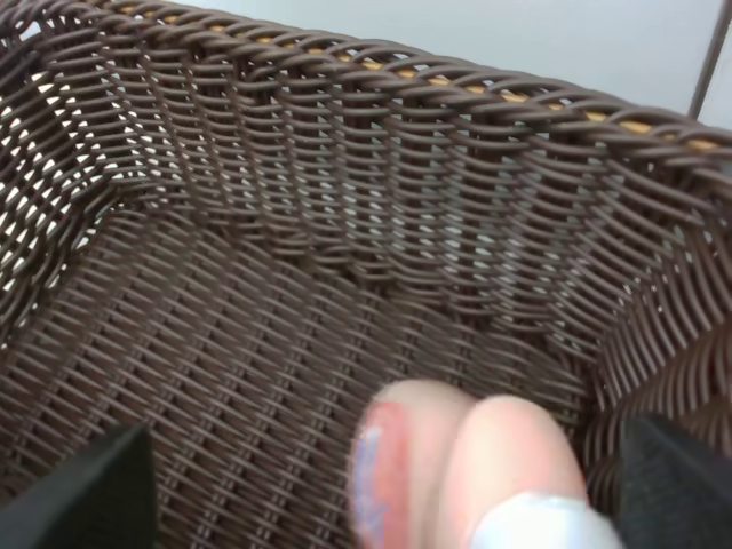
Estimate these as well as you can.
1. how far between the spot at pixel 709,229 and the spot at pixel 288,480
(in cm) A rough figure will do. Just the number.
16
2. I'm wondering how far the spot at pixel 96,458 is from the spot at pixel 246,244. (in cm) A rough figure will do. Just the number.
19
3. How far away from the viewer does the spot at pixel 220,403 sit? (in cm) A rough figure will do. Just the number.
27
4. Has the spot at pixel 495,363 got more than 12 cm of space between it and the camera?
Yes
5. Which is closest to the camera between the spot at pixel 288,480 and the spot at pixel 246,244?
spot at pixel 288,480
